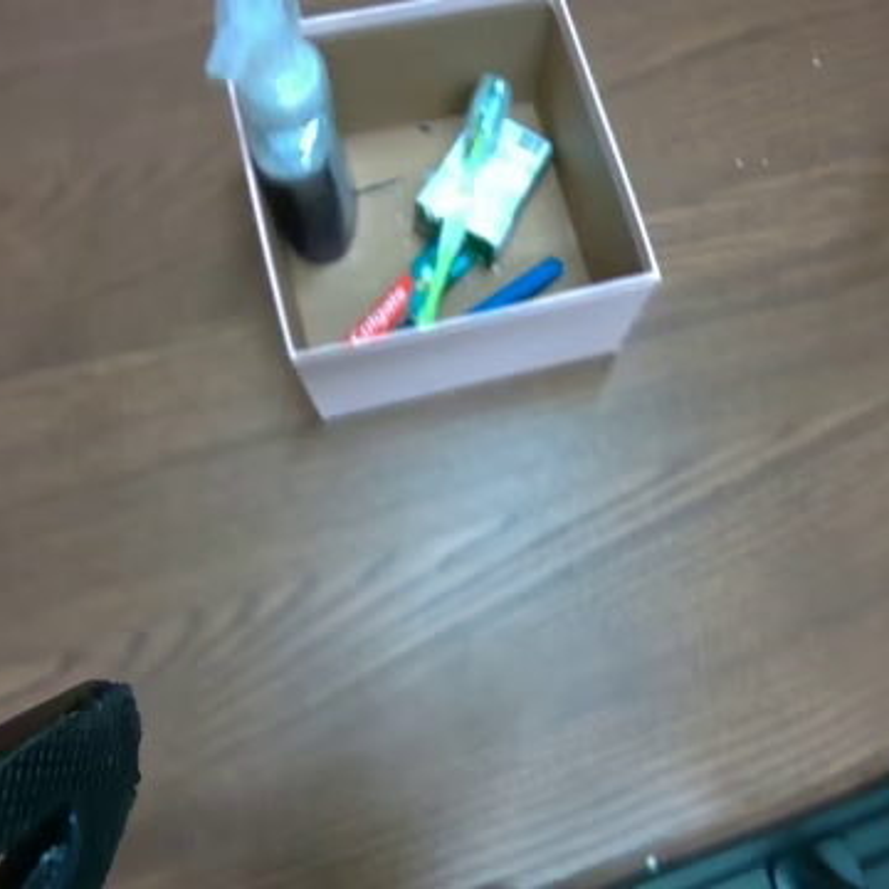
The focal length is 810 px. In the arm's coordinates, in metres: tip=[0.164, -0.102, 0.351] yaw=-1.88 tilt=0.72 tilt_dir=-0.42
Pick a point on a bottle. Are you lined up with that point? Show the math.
Bottle: pixel (270, 62)
Spot straight below the gripper: (444, 673)
Offset right in the picture ≈ -0.091 m
Offset up in the picture ≈ 0.267 m
Picture right, in the arm's axes = (cos(yaw), sin(yaw)) = (cos(-1.88), sin(-1.88)) = (-0.304, -0.953)
Picture up, in the arm's axes = (-sin(yaw), cos(yaw)) = (0.953, -0.304)
Move = offset right × picture right + offset up × picture up = -0.091 × (-0.304, -0.953) + 0.267 × (0.953, -0.304) = (0.282, 0.006) m
Target = tip + move = (0.164, -0.102) + (0.282, 0.006) = (0.446, -0.096) m
Length of the move = √(0.282² + 0.006²) = 0.282 m
Lined up (within 0.02 m)? 0.282 ≥ 0.02, so no
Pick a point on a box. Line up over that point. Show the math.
Box: pixel (411, 50)
Spot straight below the gripper: (444, 673)
Offset right in the picture ≈ -0.032 m
Offset up in the picture ≈ 0.343 m
Picture right, in the arm's axes = (cos(yaw), sin(yaw)) = (cos(-1.88), sin(-1.88)) = (-0.304, -0.953)
Picture up, in the arm's axes = (-sin(yaw), cos(yaw)) = (0.953, -0.304)
Move = offset right × picture right + offset up × picture up = -0.032 × (-0.304, -0.953) + 0.343 × (0.953, -0.304) = (0.337, -0.074) m
Target = tip + move = (0.164, -0.102) + (0.337, -0.074) = (0.501, -0.176) m
Length of the move = √(0.337² + (-0.074)²) = 0.345 m
Lined up before the move (within 0.02 m)? 0.345 ≥ 0.02, so no
